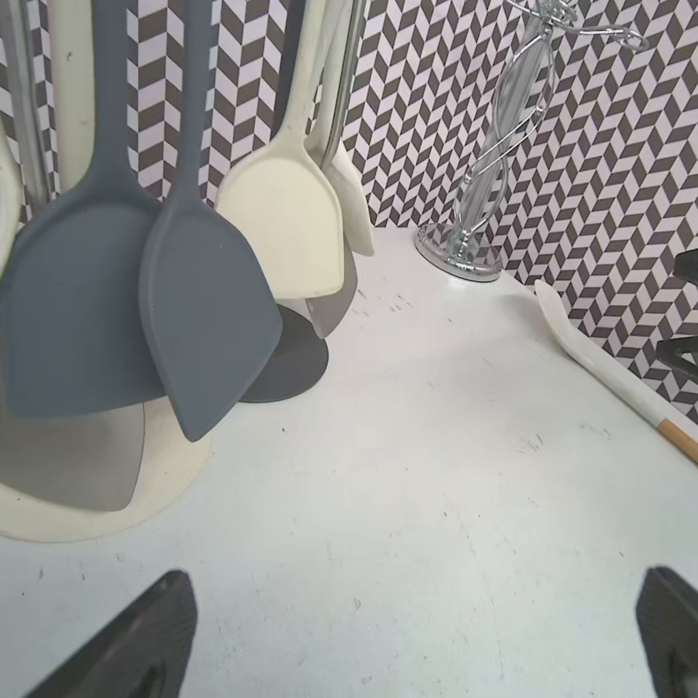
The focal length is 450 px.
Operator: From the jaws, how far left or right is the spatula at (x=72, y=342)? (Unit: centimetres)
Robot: left: 14.2 cm
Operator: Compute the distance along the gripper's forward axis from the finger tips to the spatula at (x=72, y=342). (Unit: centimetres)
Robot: 11.2 cm
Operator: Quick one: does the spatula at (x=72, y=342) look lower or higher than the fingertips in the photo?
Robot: higher
